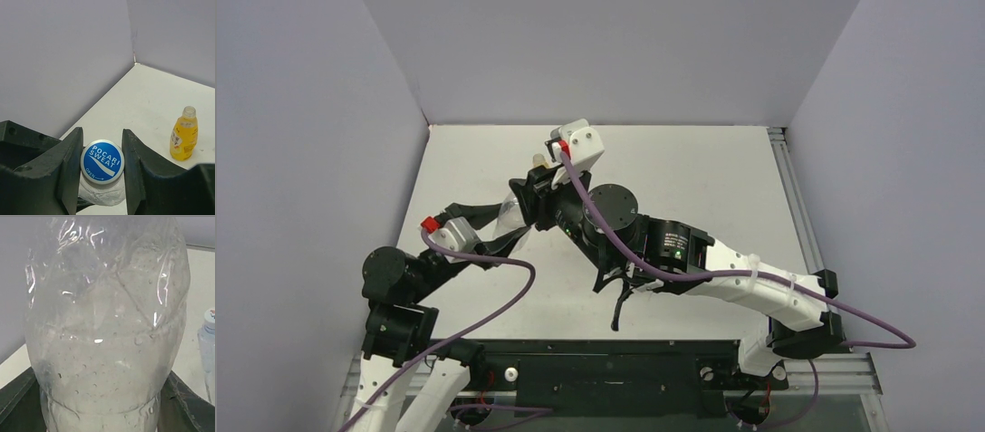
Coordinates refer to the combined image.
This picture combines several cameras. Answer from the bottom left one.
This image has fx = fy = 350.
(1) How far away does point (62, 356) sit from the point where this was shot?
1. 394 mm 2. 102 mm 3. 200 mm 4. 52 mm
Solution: 2
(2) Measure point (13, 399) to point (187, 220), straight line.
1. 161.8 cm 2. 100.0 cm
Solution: 2
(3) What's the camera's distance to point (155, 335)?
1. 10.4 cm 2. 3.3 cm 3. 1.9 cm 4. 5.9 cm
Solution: 1
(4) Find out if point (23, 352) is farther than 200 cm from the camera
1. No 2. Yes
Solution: 1
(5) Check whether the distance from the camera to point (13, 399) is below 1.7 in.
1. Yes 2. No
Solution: 2
